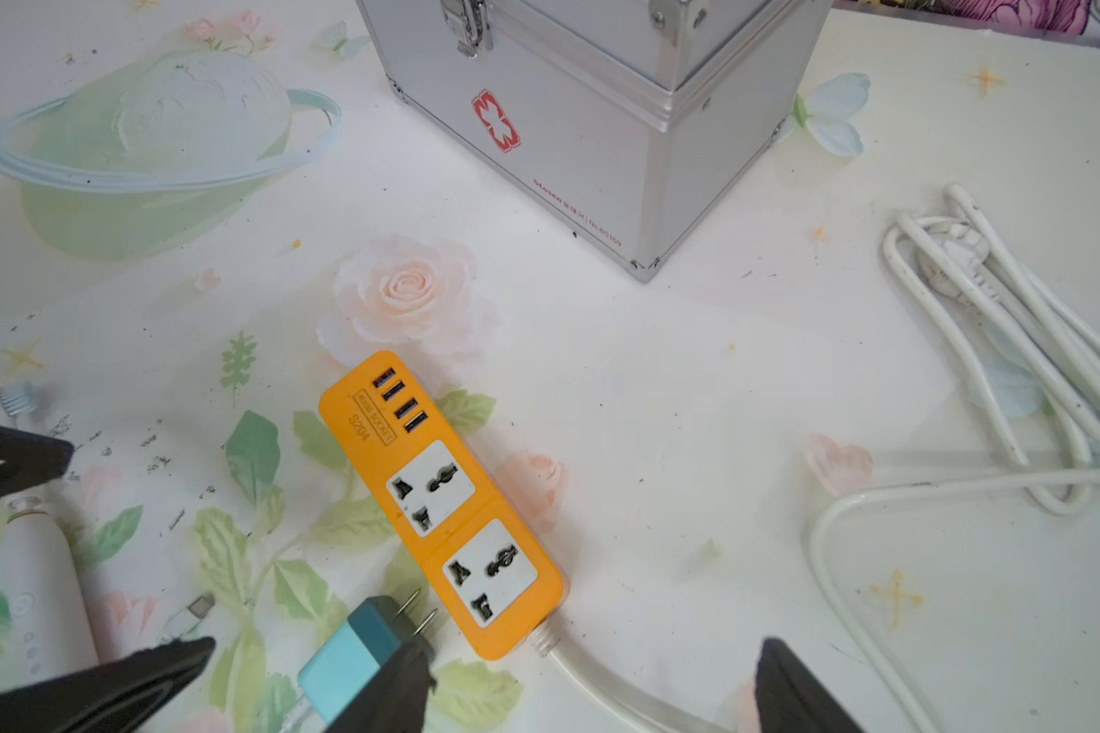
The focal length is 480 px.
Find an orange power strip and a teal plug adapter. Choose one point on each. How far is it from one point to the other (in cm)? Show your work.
Orange power strip: at (499, 585), depth ≈ 22.2 cm
Teal plug adapter: at (376, 630), depth ≈ 22.3 cm
Gap across the image ≈ 6.1 cm
Depth gap = 22.3 - 22.2 = 0.1 cm
Distance = sqrt(gap across the image^2 + depth gap^2) = sqrt(6.1^2 + 0.1^2) = 6.1 cm
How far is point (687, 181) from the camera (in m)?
0.259
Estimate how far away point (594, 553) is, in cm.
25.6
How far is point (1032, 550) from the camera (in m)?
0.252
